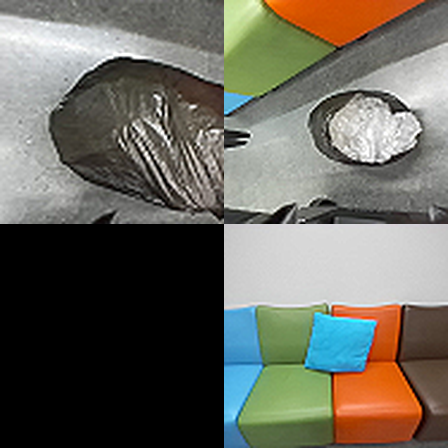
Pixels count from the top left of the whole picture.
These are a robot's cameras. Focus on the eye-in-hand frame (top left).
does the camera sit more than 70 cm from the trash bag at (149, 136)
No

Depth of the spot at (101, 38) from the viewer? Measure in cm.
~56.4 cm

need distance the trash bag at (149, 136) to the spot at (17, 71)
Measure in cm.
~31.9 cm

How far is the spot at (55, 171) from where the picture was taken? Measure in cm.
~54.7 cm

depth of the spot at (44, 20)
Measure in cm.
~53.6 cm

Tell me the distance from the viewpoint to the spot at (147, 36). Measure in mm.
~591 mm

